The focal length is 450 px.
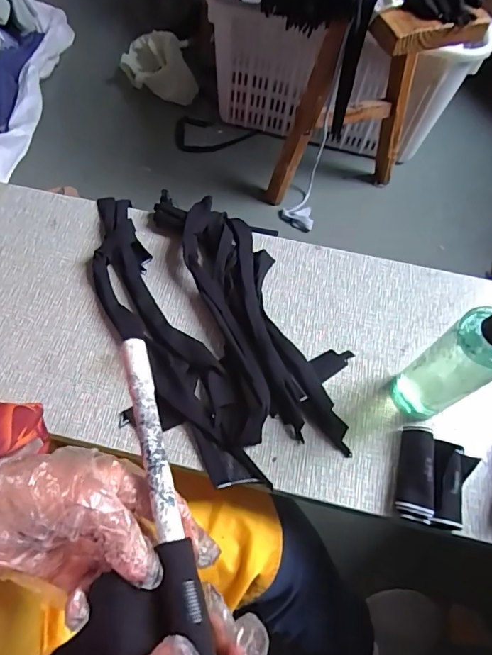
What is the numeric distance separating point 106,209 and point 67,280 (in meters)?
0.10

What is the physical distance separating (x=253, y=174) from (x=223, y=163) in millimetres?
109

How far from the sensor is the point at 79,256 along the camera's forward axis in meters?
0.50

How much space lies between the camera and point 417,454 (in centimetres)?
41.6

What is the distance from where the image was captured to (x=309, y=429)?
42.8 centimetres

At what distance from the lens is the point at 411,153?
1.27 meters

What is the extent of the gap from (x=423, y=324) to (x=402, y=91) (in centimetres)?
72.8

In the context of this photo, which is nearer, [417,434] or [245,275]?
[417,434]

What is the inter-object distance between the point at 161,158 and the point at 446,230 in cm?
83.9

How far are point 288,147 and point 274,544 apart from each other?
879 mm

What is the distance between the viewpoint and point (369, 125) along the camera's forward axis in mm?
1220

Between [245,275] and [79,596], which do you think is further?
[245,275]

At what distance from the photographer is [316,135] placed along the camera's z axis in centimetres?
129.5

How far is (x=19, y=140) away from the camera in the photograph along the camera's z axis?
3.843ft

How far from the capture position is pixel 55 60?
1404 mm

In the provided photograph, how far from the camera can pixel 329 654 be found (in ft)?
2.00

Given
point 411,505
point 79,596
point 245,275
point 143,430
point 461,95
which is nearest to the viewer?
point 79,596

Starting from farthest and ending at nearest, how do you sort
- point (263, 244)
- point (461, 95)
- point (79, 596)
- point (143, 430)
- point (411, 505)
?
point (461, 95), point (263, 244), point (411, 505), point (143, 430), point (79, 596)

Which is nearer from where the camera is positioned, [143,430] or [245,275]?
[143,430]

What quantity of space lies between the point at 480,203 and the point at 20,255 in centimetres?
123.9

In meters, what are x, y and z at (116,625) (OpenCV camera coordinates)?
(-0.070, 0.158, 0.245)

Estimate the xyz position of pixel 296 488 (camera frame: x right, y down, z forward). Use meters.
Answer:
(0.044, 0.142, 0.411)

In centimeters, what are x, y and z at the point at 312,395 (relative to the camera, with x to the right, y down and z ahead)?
(6.3, 6.4, 44.1)
